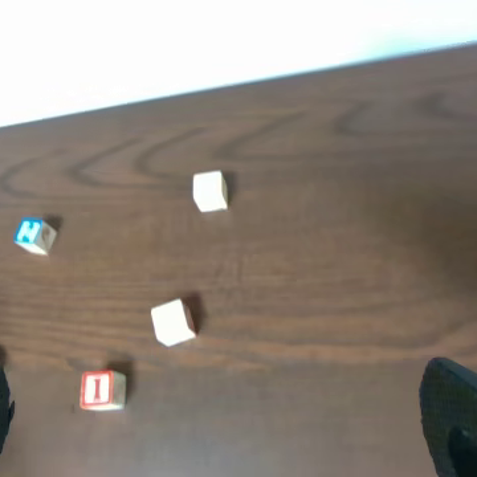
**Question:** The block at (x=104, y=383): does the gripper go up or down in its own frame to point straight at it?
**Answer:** down

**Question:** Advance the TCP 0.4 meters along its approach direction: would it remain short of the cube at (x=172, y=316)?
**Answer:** no

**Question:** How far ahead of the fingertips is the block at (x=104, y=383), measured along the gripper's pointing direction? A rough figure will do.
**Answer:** around 22 centimeters

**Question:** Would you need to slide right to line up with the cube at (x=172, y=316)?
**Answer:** no

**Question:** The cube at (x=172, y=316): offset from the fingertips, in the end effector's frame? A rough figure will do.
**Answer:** left 3 centimeters / down 16 centimeters / forward 26 centimeters

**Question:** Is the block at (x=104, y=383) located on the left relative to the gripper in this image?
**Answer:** yes

